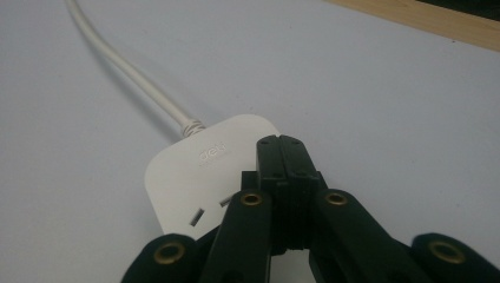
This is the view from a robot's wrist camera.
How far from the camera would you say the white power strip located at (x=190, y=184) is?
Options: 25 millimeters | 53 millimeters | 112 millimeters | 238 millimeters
112 millimeters

